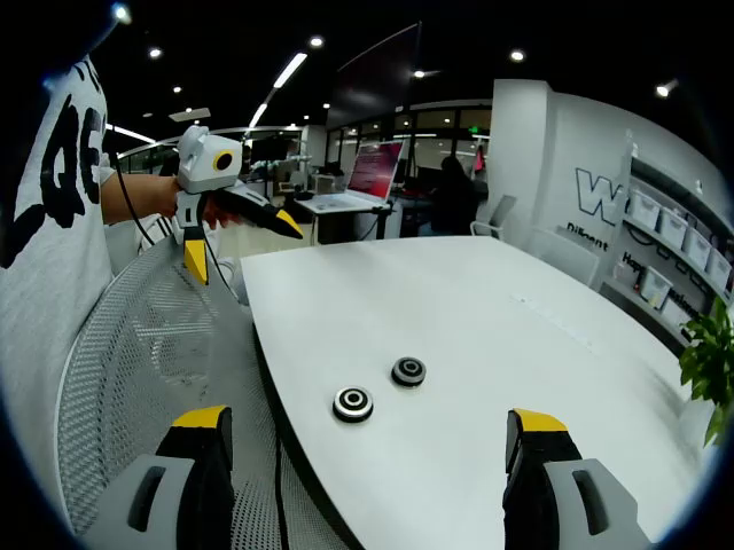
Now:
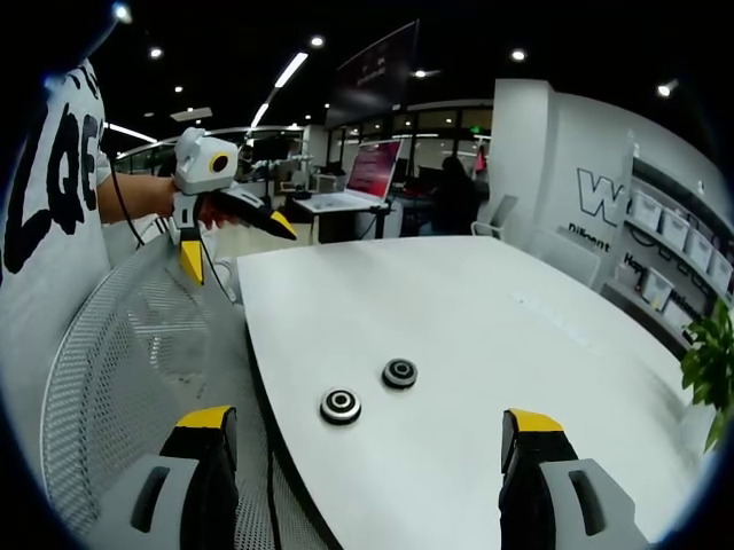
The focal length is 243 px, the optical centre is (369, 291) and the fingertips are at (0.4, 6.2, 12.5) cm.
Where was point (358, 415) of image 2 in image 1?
[370, 412]
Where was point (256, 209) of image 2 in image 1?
[261, 207]
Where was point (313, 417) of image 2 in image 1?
[326, 415]
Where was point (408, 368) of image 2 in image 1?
[417, 366]
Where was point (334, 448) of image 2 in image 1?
[347, 446]
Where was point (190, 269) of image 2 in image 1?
[195, 269]
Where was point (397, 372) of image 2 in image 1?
[406, 370]
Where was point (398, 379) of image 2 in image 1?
[407, 377]
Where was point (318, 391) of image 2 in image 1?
[330, 389]
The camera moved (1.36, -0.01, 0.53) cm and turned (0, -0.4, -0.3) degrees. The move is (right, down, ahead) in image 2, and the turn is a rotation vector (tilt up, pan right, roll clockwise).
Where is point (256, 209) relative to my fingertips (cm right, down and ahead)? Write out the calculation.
Same point in image 1: (261, 207)
Lens distortion: too large to triangulate
Depth ≈ 26.0 cm
Right of the camera ≈ -13.8 cm
Down from the camera ≈ -10.0 cm
Offset = (right, down, depth) − fingertips = (-13.8, -10.0, 26.0) − (0.4, 6.2, 12.5) = (-14.2, -16.2, 13.5) cm
Between the fingers? no
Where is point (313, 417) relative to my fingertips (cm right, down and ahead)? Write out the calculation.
Same point in image 1: (326, 415)
Lens distortion: too large to triangulate
Depth ≈ 23.4 cm
Right of the camera ≈ -6.1 cm
Down from the camera ≈ 13.7 cm
Offset = (right, down, depth) − fingertips = (-6.1, 13.7, 23.4) − (0.4, 6.2, 12.5) = (-6.5, 7.5, 10.9) cm
Between the fingers? no
